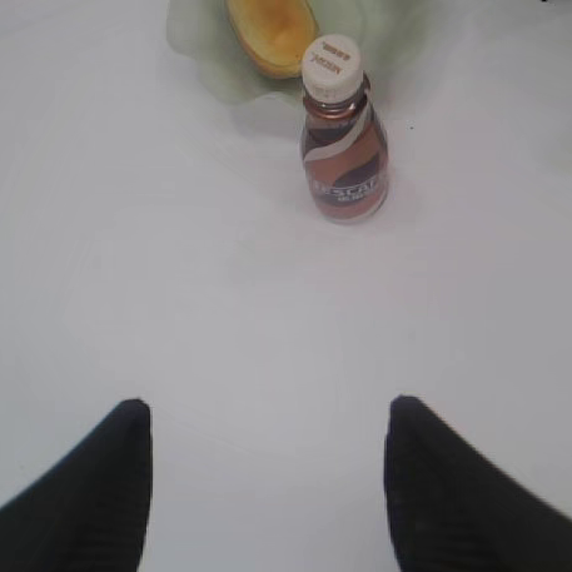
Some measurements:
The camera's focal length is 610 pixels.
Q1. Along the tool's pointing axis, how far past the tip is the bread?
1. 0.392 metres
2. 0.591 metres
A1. 1. 0.392 metres

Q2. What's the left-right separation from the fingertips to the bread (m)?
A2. Right by 0.010 metres.

